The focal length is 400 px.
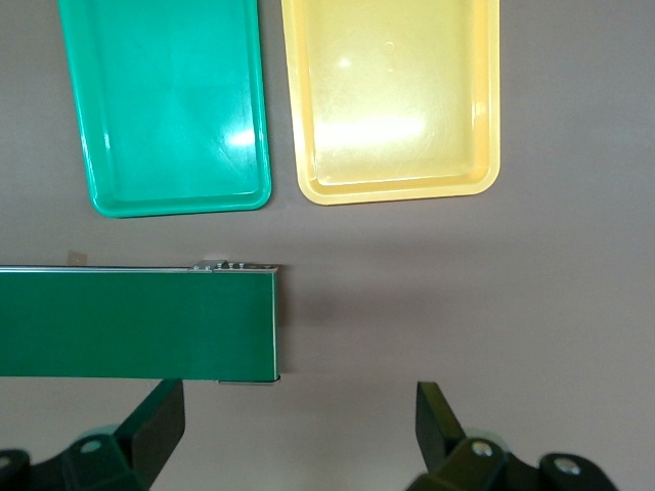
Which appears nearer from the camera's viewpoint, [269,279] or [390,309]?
[269,279]

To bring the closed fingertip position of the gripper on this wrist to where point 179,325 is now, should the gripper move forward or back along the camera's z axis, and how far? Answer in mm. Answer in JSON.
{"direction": "forward", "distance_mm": 355}

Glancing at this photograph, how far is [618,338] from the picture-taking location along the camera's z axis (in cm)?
57.0

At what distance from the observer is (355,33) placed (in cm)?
51.4

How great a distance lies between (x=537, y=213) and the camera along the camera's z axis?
0.545 metres

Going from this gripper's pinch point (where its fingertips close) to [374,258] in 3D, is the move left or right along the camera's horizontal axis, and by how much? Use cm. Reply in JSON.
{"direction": "right", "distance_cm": 7.3}

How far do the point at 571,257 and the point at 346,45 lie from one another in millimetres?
425

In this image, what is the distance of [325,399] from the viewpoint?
1.979 ft

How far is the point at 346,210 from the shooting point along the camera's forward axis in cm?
55.4

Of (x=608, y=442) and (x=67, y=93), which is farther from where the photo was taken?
(x=608, y=442)

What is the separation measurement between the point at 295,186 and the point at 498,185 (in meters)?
0.280

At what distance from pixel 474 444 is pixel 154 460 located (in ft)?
0.321

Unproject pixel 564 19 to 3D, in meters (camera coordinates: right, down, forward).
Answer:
(0.300, -0.291, 0.503)

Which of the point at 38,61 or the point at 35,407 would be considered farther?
the point at 35,407

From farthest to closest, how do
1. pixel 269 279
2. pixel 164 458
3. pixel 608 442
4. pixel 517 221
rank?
1. pixel 608 442
2. pixel 517 221
3. pixel 269 279
4. pixel 164 458

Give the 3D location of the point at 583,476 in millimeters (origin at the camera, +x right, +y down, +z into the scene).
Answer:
(59, 53, 91)

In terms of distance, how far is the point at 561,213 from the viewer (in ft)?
1.784

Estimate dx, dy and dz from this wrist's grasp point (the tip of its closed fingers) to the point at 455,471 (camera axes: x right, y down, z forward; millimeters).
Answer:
(41, -5, -69)

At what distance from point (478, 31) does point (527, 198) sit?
229 mm

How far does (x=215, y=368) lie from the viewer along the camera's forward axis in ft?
1.730

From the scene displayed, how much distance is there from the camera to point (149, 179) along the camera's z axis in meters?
0.558

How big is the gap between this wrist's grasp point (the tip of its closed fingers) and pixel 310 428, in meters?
0.501

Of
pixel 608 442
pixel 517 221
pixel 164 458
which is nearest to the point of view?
pixel 164 458

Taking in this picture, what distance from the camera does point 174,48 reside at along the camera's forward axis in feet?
1.726

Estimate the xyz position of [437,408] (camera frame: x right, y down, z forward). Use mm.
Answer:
(34, 51, 125)

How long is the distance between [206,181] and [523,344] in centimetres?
51.4

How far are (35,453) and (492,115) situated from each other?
86.1 cm
